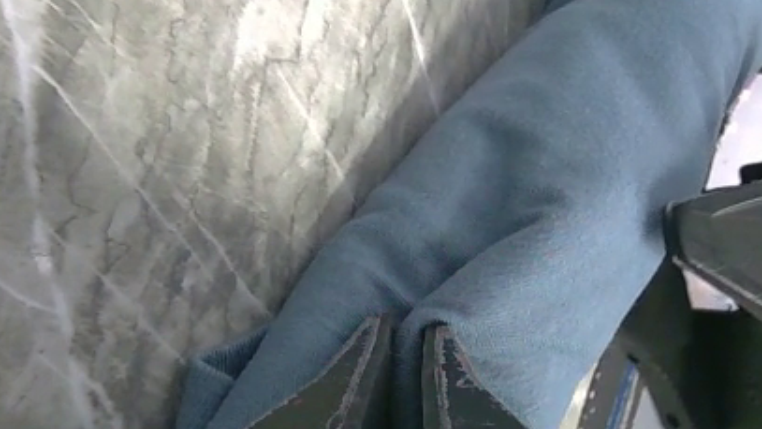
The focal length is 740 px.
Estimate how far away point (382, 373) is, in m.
0.114
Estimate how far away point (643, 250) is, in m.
0.168
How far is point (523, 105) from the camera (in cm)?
16.8
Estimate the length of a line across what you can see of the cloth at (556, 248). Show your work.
True size: about 6.3 cm
Opposite edges: (427, 133), (626, 311)
Apparent size = sqrt((626 - 427)^2 + (311 - 133)^2) = 267 px
